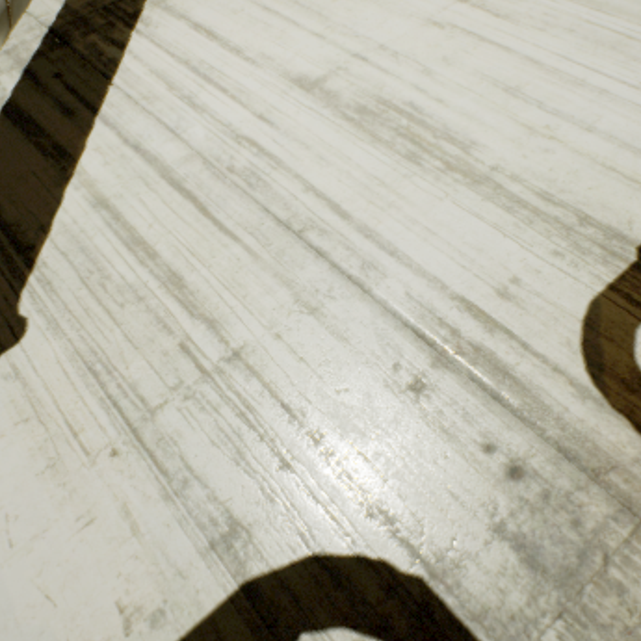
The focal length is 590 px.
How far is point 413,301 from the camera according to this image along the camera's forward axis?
93.9 inches

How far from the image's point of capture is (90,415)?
2207 mm

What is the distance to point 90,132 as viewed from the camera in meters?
3.25

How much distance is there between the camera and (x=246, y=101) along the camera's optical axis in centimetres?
330

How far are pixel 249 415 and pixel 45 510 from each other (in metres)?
0.75

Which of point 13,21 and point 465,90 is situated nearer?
point 13,21

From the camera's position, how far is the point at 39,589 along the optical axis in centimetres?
186

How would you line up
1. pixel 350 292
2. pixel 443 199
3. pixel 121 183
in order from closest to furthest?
1. pixel 350 292
2. pixel 443 199
3. pixel 121 183

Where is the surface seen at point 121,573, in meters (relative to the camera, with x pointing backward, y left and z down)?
(-1.87, 0.62, 0.79)

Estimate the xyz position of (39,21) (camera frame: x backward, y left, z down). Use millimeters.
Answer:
(-4094, 1993, -2128)

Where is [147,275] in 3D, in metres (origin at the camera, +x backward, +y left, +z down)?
(-2.59, 0.76, -0.20)

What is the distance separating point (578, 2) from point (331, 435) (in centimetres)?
318

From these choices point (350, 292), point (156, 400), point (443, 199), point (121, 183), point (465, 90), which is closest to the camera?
point (156, 400)

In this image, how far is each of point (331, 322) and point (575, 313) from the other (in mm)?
930

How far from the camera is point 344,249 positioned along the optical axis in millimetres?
2579

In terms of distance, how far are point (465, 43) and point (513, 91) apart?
54cm

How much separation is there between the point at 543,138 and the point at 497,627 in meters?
2.19

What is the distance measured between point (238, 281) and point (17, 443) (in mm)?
1041

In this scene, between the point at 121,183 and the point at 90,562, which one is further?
the point at 121,183

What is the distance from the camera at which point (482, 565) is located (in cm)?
180

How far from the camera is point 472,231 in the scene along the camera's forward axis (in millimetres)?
2580

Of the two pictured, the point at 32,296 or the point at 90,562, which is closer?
the point at 90,562

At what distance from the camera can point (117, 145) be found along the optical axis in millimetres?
3161
